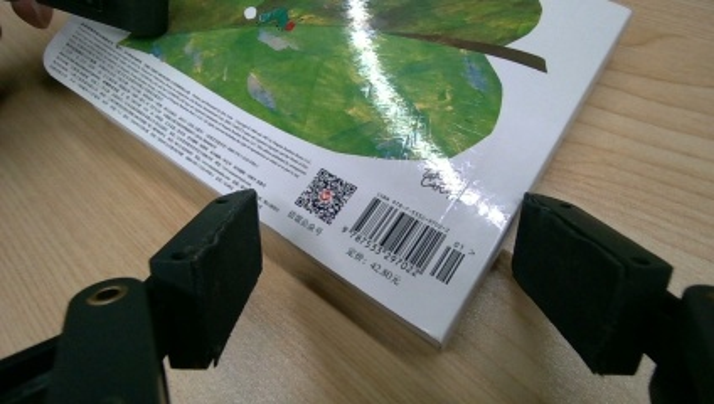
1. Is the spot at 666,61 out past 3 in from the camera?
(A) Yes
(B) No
A
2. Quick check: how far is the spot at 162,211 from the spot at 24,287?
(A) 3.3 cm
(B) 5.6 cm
B
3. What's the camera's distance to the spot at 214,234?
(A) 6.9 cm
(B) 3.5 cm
A
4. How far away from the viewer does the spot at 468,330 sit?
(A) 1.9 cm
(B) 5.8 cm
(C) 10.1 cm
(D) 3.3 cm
C
